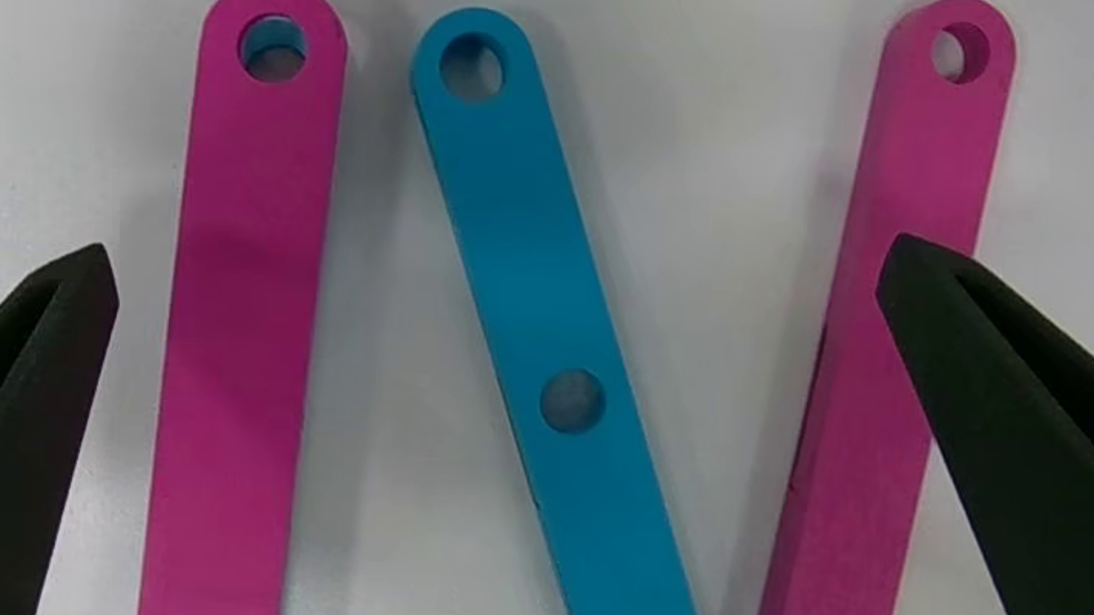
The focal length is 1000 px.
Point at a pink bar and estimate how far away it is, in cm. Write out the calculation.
Pixel: (261, 121)
Endpoints: (162, 406), (303, 422)
Span in the image = √((303 − 162)² + (422 − 406)²) = 142 px
Physical span ≈ 2.0 cm
Depth = focal length × physical span / span in the image = 1000 × 2.0 / 142 = 14.1 cm
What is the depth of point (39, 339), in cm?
10.4
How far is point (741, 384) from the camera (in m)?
0.15
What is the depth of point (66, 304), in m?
0.11
